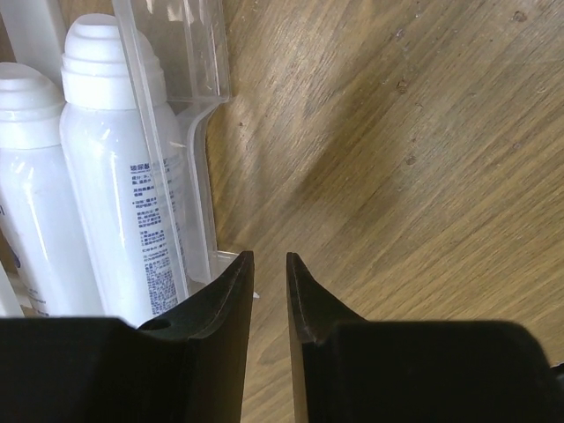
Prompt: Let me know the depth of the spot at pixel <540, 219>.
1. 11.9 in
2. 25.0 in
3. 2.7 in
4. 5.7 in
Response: 4.

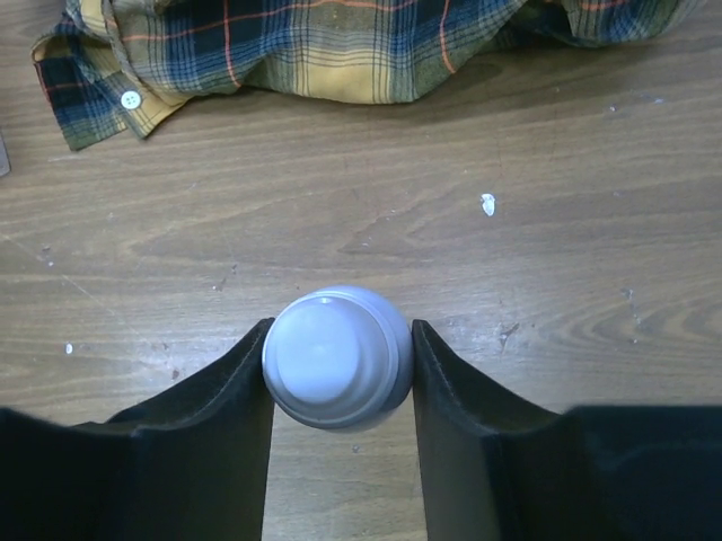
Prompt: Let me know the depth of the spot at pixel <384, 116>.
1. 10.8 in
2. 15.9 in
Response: 1.

